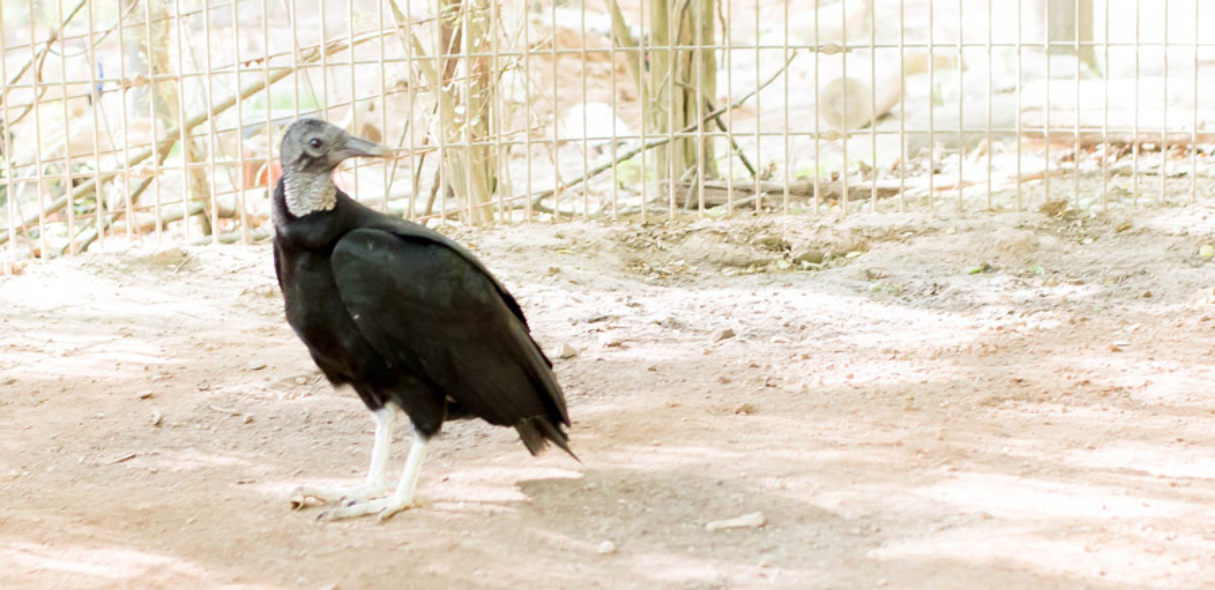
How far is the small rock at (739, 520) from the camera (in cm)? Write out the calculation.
Edges: (705, 529), (766, 518)
Physical span ≈ 17.7 cm
Span in the image = √((766 - 705)² + (529 - 518)²) = 62 px
Focal length ≈ 2520 px
Distance = focal length · physical span / span in the image = 2520 · 17.7 / 62 = 719.4 cm
